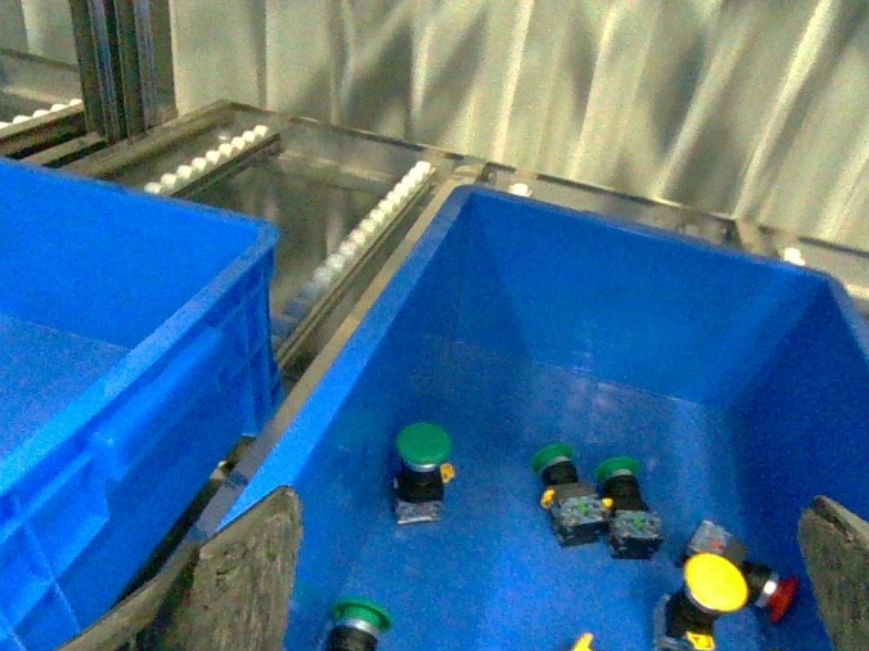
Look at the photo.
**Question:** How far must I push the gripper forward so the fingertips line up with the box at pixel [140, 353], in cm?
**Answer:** I'd say 21 cm.

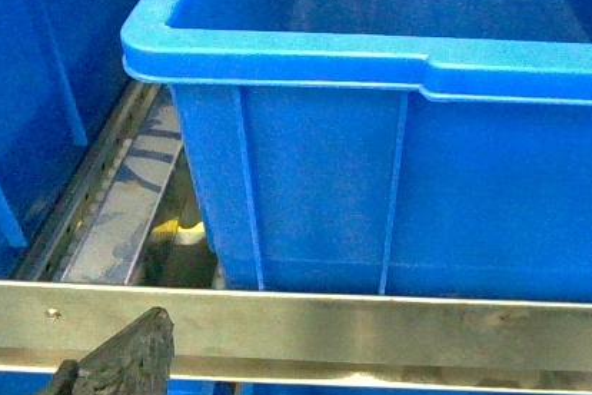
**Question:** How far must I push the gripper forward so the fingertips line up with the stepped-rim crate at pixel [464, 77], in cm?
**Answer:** I'd say 11 cm.

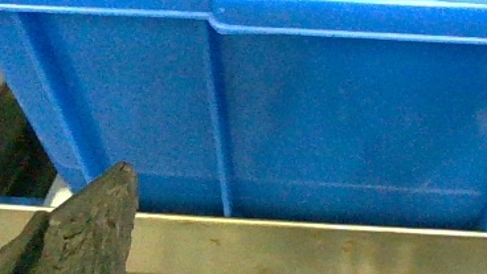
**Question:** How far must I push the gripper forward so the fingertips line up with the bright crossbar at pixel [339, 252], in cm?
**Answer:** I'd say 10 cm.

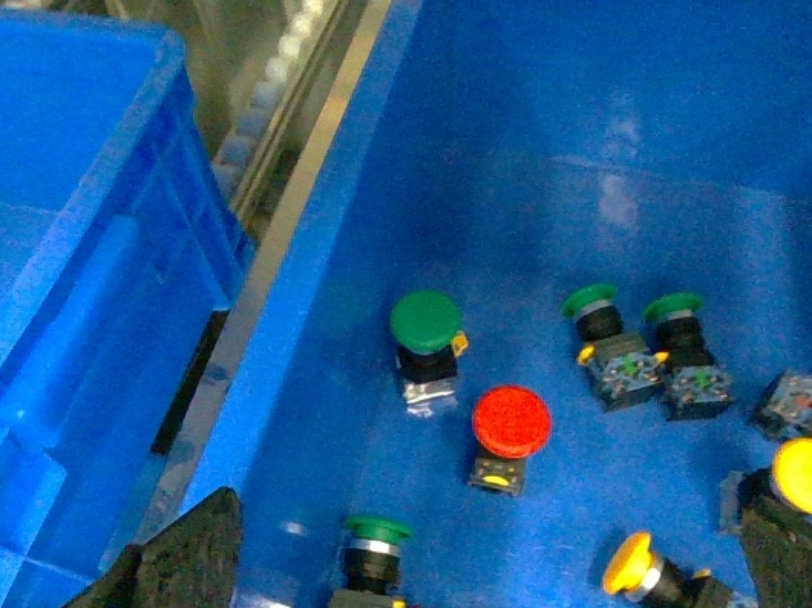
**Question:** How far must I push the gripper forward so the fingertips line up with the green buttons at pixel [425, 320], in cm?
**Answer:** I'd say 22 cm.

